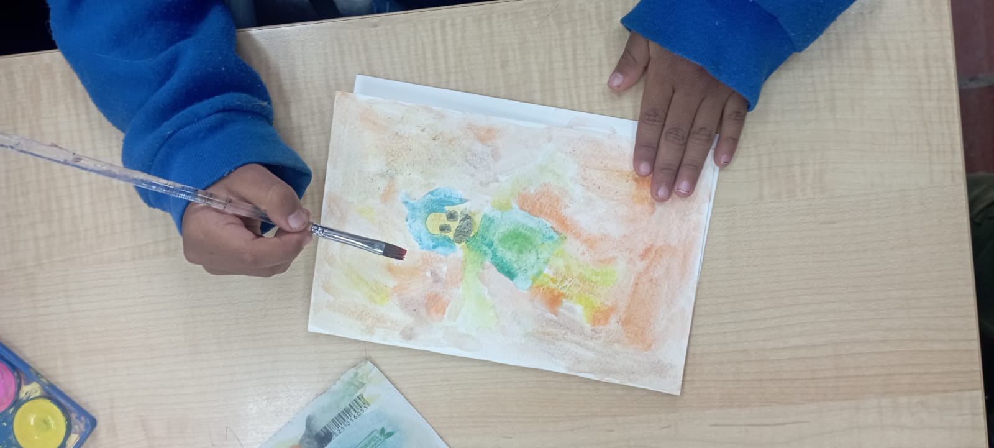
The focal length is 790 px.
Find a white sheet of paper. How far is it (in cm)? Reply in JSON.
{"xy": [511, 154], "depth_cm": 47.1}
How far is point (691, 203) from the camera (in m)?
0.468
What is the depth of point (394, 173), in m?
0.473
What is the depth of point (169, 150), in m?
0.437
